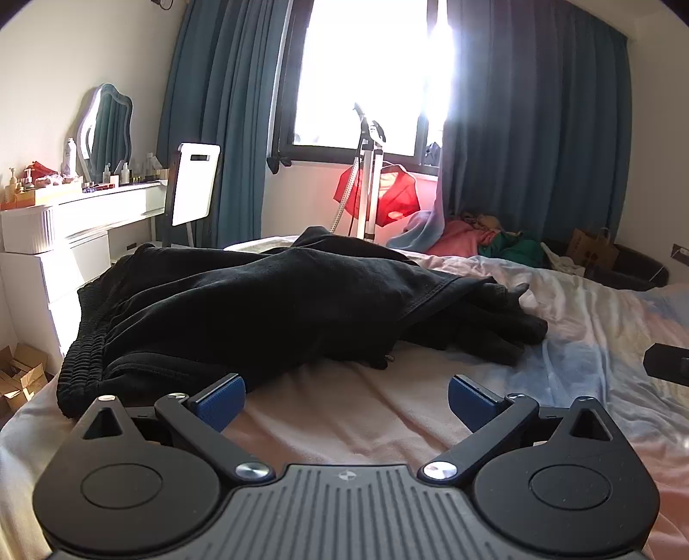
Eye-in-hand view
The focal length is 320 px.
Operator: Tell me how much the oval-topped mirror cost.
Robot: The photo can't show its price.
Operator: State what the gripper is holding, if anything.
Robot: Nothing; its jaws are open.
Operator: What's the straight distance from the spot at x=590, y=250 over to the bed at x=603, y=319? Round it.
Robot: 118 cm
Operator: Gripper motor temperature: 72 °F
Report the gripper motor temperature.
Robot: 72 °F
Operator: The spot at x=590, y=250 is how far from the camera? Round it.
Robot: 141 cm
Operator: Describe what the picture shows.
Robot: An open gripper faces a bed with dark clothing laid on it, in a bedroom with blue curtains, a bright window and a white dressing table with a mirror.
